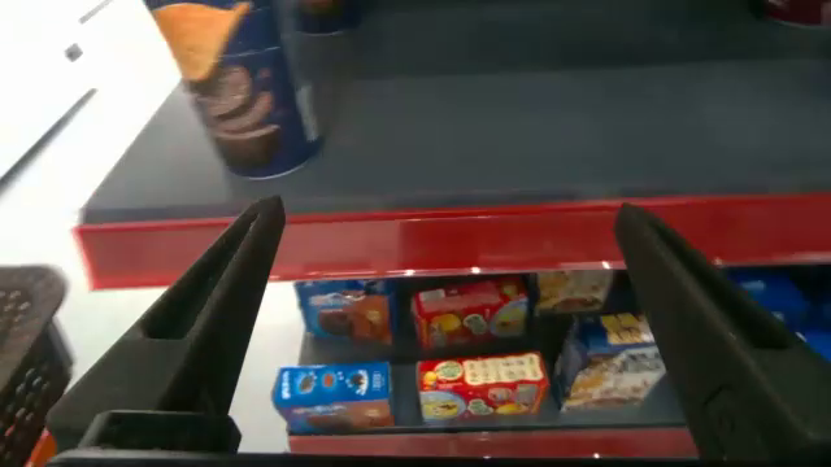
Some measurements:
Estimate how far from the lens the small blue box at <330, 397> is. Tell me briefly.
Estimated at 0.466m.
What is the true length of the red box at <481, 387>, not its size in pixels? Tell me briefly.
Around 0.144m long.
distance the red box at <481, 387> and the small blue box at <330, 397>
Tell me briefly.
Estimated: 0.167m.
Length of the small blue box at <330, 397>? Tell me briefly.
Probably 0.130m.
